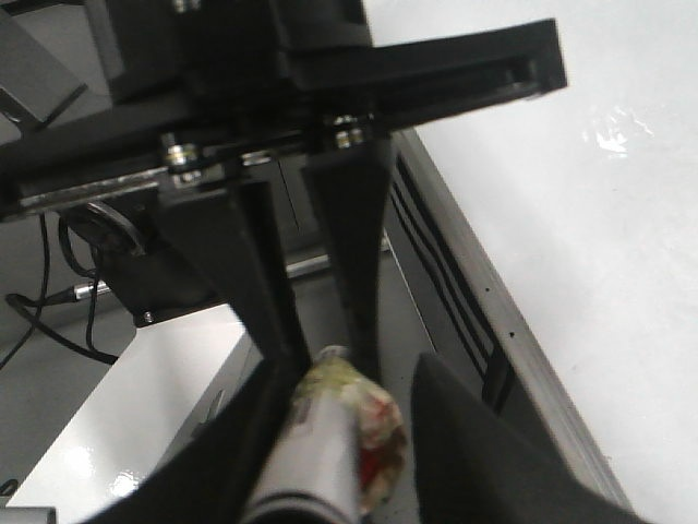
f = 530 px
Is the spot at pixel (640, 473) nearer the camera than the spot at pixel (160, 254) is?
yes
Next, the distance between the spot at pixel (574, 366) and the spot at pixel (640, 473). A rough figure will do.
6 cm
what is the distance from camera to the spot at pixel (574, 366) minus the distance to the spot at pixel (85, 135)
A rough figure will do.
17 cm
